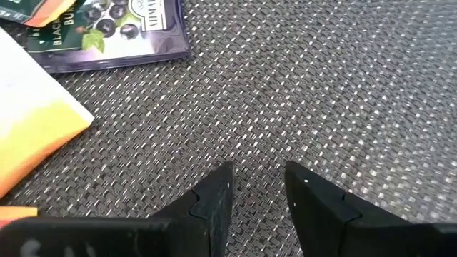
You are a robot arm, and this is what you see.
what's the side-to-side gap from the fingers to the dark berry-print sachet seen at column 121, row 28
Best guess: 0.069 m left.
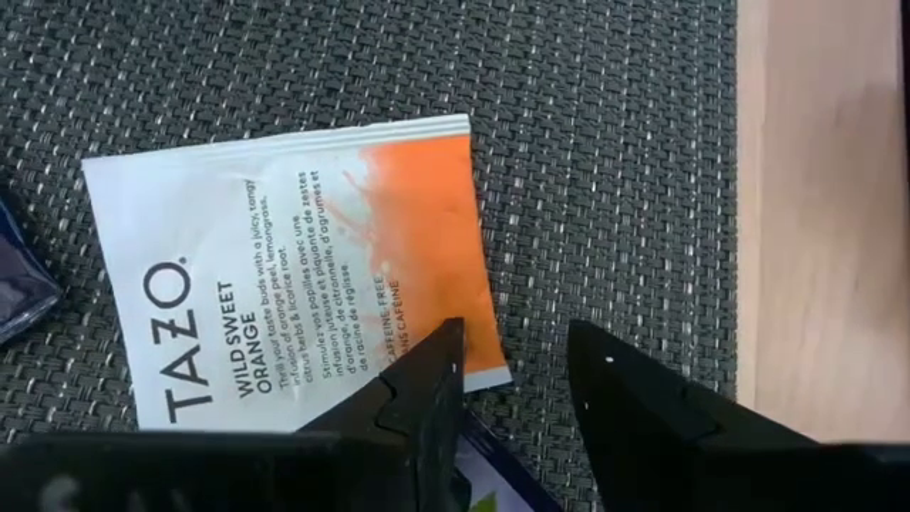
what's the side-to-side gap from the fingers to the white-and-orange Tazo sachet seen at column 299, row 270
Best guess: 0.048 m left.
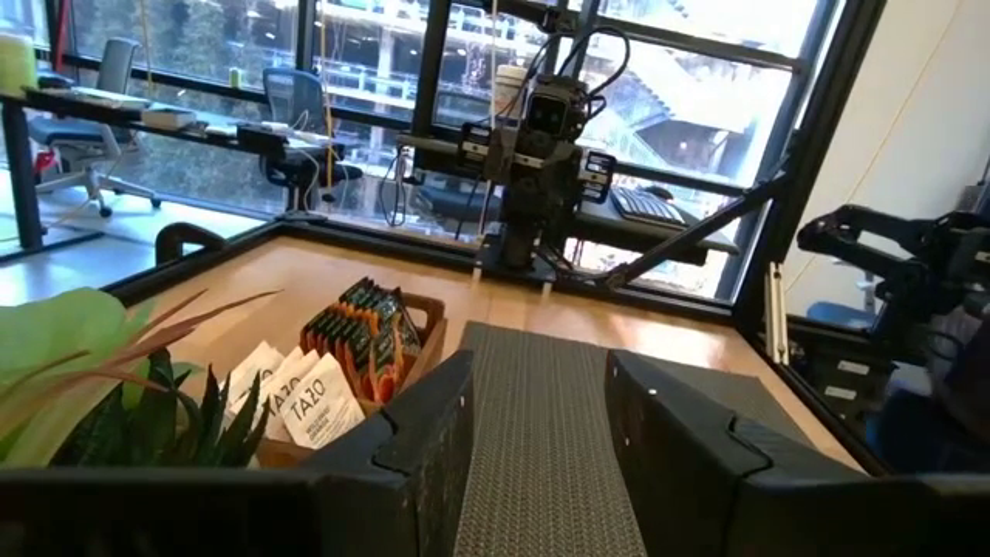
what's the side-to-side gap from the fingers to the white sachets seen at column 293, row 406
Best guess: 0.123 m left.
